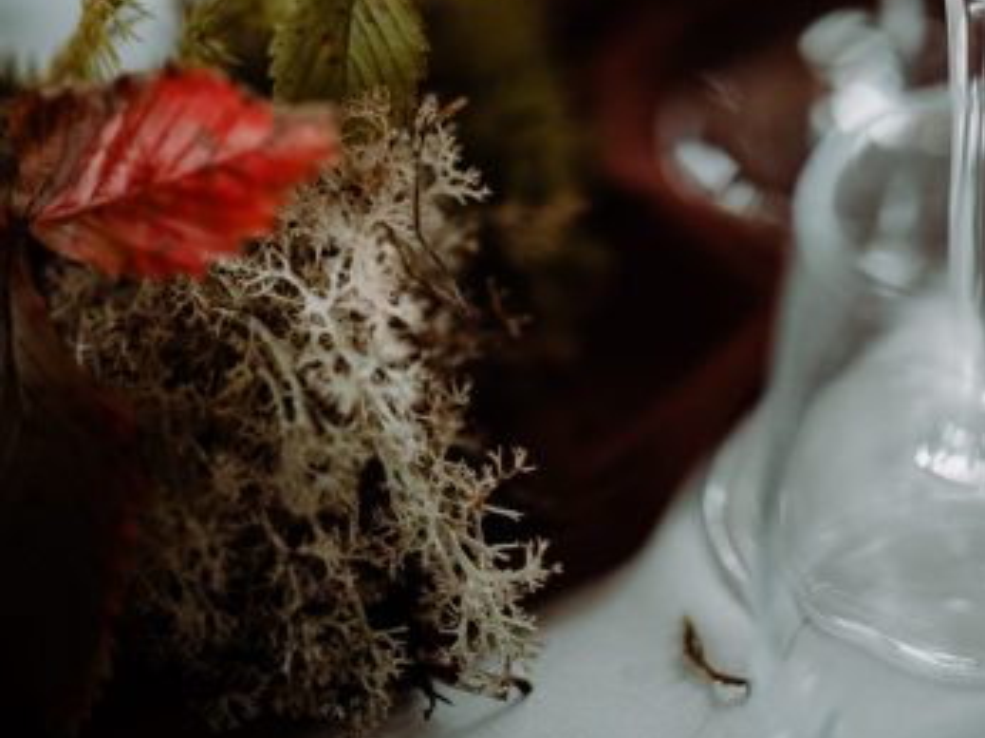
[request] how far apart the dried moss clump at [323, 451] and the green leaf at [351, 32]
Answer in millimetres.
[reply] 67 mm
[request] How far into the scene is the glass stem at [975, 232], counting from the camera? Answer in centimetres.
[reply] 56.4 cm
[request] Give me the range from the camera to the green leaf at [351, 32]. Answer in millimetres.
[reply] 502 mm
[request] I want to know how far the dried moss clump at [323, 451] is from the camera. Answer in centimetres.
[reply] 51.5 cm
